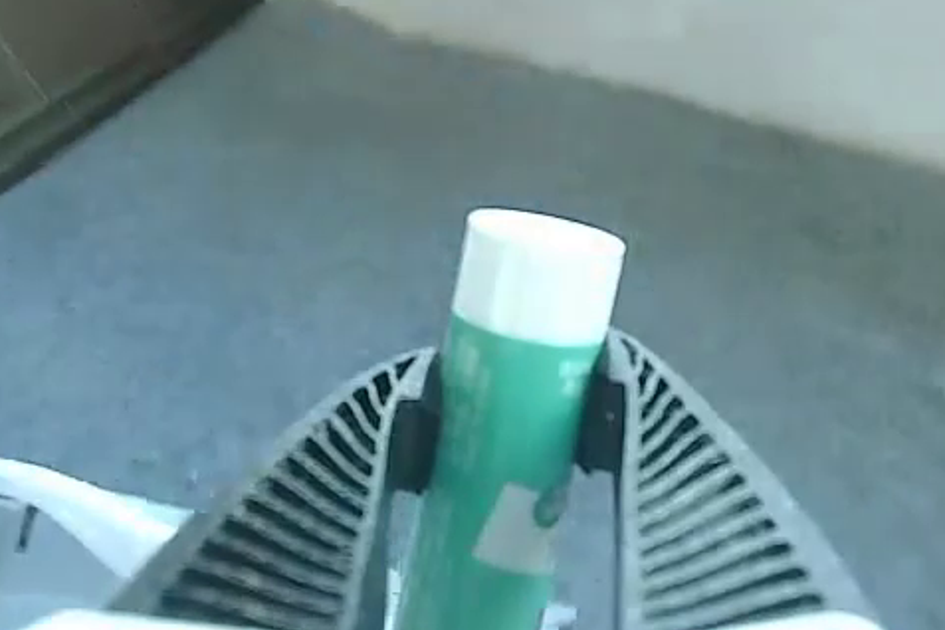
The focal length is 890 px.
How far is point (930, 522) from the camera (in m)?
0.340
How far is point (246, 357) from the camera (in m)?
0.456
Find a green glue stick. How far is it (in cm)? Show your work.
Position in the image: (518, 397)
Edge pixels: (439, 436), (572, 463)
Size in pixels = √((572 − 439)² + (463 − 436)²) = 136 px
Real size ≈ 1.8 cm
Distance = focal length × real size / size in pixels = 890 × 1.8 / 136 = 11.8 cm
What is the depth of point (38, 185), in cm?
59.3
